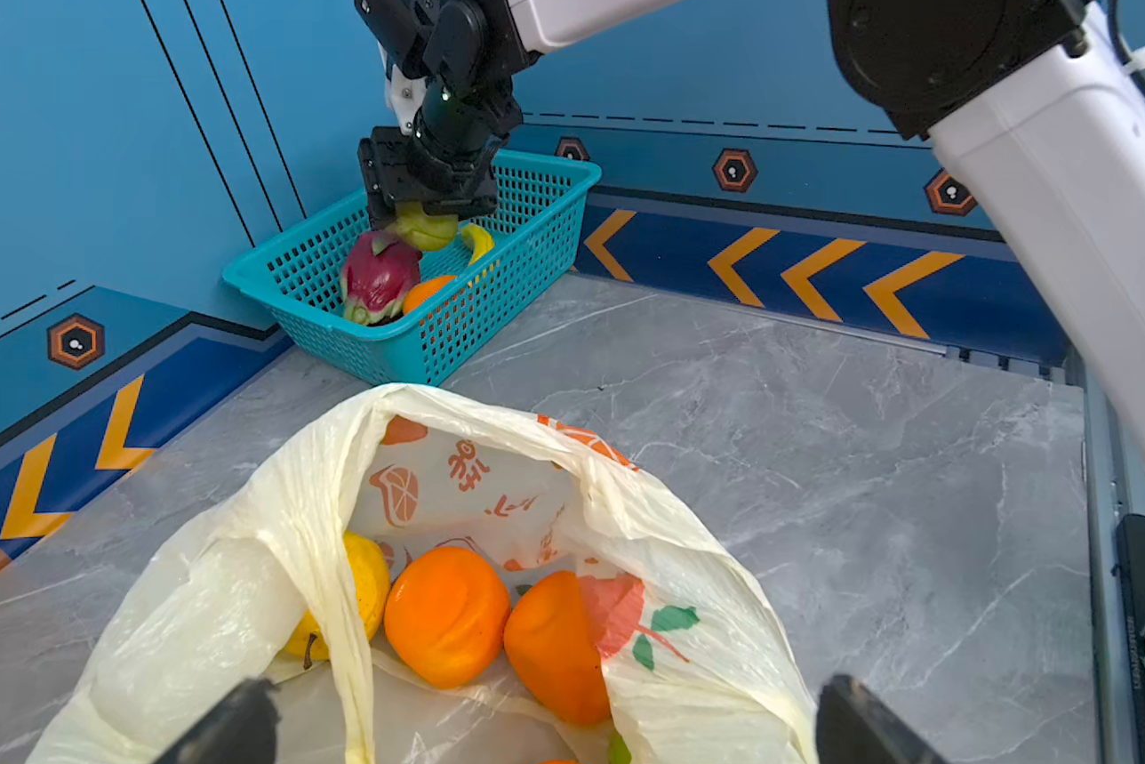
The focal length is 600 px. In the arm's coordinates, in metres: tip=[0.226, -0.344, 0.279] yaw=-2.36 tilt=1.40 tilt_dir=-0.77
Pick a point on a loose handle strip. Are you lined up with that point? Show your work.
Loose handle strip: pixel (351, 679)
Where the gripper would land, going straight down: below the image
Offset right in the image ~ -0.090 m
Offset up in the image ~ 0.078 m
Image right, in the arm's axes = (cos(yaw), sin(yaw)) = (cos(-2.36), sin(-2.36)) = (-0.710, -0.704)
Image up, in the arm's axes = (-sin(yaw), cos(yaw)) = (0.704, -0.710)
Move = offset right * image right + offset up * image up = -0.090 * (-0.710, -0.704) + 0.078 * (0.704, -0.710) = (0.119, 0.008) m
New position = tip + move = (0.226, -0.344) + (0.119, 0.008) = (0.345, -0.336) m
Distance to move = sqrt(0.119**2 + 0.008**2) = 0.119 m
Lined up (within 0.02 m)? 0.119 >= 0.02, so no
